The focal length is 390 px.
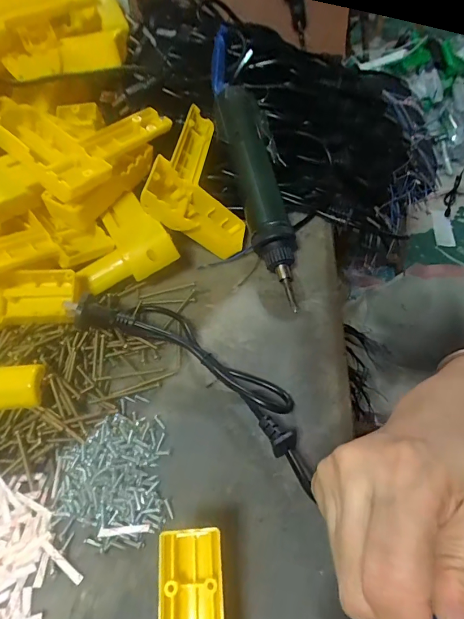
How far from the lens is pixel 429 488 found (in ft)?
0.447

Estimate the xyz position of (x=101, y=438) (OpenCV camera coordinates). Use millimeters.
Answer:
(-98, 96, 291)

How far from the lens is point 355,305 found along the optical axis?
1.340 meters

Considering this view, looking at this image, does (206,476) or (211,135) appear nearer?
(206,476)

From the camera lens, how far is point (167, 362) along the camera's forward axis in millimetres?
341

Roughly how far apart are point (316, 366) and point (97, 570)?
211mm

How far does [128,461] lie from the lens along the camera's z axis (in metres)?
0.284

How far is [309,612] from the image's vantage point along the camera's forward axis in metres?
0.220

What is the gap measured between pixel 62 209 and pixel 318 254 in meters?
0.253

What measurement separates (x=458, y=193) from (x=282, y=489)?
1872 millimetres

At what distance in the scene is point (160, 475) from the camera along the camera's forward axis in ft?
0.923

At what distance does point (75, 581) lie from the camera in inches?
9.67

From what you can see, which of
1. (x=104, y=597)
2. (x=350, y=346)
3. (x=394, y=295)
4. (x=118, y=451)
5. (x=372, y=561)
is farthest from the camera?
(x=394, y=295)

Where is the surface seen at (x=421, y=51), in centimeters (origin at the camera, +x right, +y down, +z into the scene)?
(85.8, -117.1, 176.5)

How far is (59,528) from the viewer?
26.5 centimetres

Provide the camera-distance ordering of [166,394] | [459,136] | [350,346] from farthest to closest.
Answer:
[459,136] → [350,346] → [166,394]

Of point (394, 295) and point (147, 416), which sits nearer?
point (147, 416)

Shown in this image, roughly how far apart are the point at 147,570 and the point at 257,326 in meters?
0.201

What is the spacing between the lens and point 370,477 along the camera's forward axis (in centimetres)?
14.7

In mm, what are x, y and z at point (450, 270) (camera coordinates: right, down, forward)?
(770, -139, 1375)

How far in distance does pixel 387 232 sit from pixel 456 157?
5.513ft

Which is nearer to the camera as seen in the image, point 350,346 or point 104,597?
point 104,597

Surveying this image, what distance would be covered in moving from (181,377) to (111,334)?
0.242 ft
